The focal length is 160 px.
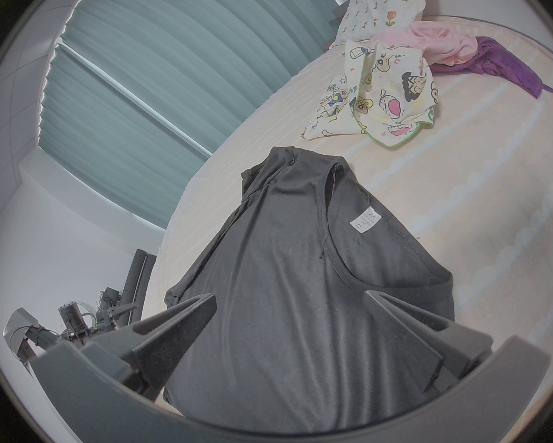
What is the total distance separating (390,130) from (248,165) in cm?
41.2

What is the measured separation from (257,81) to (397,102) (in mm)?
1377

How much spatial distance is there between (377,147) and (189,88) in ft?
5.22

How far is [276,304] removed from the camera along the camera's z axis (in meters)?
0.19

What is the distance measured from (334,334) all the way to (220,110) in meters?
1.65

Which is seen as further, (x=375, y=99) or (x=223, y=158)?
(x=223, y=158)

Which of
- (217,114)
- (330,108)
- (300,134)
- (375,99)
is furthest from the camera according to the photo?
(217,114)

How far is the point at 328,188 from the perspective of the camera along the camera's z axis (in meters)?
0.21

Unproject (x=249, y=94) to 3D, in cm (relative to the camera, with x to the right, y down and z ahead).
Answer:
(-24.4, -108.2, 114.7)

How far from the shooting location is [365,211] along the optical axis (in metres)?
0.17

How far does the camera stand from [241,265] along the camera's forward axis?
279mm

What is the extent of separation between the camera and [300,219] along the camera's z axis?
0.766 ft

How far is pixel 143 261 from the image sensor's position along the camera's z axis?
6.087ft

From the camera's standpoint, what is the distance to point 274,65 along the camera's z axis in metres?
0.98

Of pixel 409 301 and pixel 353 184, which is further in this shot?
pixel 353 184

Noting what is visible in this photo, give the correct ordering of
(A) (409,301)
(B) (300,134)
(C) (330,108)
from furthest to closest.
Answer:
(B) (300,134)
(C) (330,108)
(A) (409,301)

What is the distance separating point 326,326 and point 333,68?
0.81 meters

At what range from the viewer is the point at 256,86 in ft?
3.63

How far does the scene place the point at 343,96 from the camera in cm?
25.6

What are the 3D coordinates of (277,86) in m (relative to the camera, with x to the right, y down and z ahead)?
(-0.006, -1.137, 1.118)

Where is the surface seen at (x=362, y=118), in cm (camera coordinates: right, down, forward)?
(12.9, -15.3, 19.6)

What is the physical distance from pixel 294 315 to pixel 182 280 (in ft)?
1.28
